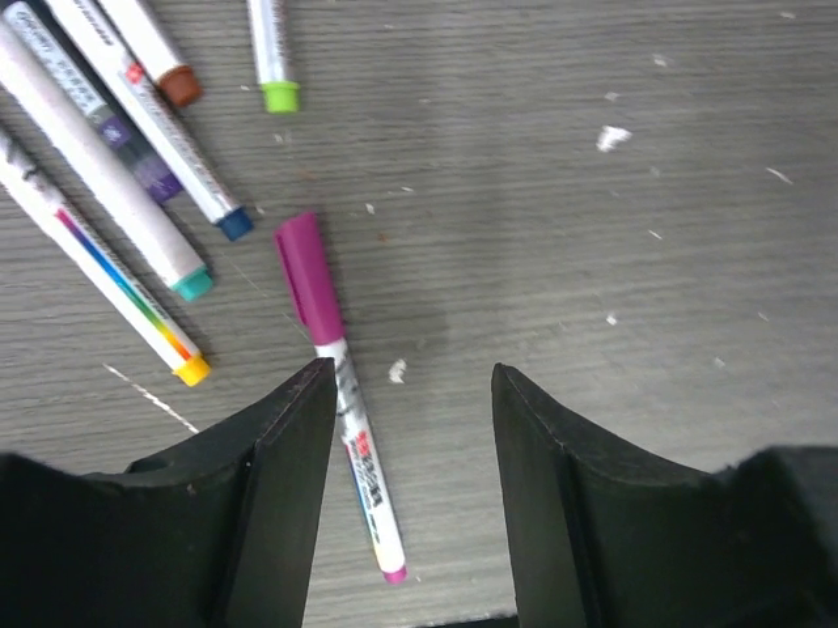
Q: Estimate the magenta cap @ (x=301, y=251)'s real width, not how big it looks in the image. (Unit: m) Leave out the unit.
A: 0.014
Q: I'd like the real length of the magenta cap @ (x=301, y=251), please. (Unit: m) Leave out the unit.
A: 0.041
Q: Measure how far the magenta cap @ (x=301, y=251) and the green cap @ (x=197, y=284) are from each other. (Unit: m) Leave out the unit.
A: 0.034
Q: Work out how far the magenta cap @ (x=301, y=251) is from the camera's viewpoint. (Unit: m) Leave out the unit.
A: 0.158
